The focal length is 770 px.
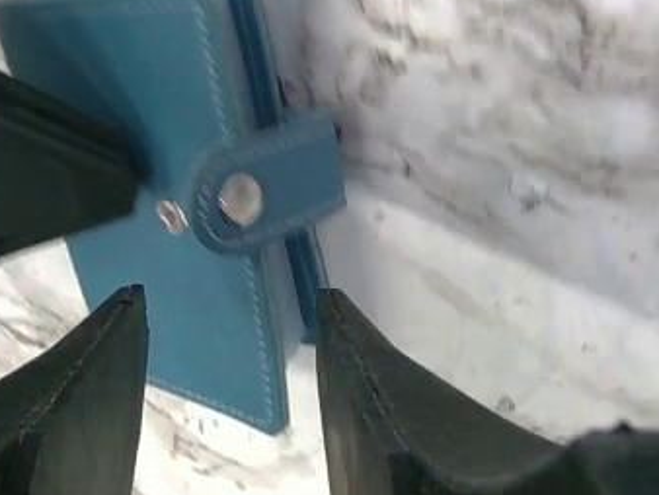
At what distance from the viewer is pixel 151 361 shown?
199 mm

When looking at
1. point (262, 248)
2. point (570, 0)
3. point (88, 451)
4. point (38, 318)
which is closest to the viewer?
point (88, 451)

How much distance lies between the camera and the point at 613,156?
14.7cm

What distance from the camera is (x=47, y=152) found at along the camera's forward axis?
0.144 m

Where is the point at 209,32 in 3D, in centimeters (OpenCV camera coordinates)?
(-2.2, -4.0, 14.0)

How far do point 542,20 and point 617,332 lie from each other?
66mm

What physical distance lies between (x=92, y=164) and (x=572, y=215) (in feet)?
0.317

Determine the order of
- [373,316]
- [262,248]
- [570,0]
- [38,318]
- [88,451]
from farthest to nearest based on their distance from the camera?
[38,318]
[373,316]
[262,248]
[570,0]
[88,451]

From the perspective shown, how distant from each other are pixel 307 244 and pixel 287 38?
0.156ft

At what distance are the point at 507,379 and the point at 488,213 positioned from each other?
0.139 ft

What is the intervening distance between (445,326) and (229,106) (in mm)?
75

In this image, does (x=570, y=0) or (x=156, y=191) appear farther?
(x=156, y=191)

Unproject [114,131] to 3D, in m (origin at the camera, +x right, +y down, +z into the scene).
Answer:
(-0.048, -0.026, 0.167)

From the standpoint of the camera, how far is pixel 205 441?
25.3 cm

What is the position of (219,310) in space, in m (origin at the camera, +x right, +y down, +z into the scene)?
(-0.025, 0.014, 0.173)

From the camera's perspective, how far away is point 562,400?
178mm

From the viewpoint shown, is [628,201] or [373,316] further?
[373,316]

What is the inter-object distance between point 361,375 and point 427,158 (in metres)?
0.077

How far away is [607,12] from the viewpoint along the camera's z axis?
0.444ft

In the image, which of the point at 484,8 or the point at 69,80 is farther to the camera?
the point at 69,80

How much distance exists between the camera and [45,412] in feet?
0.280

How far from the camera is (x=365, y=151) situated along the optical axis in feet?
0.562

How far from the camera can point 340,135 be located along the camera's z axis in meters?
0.172
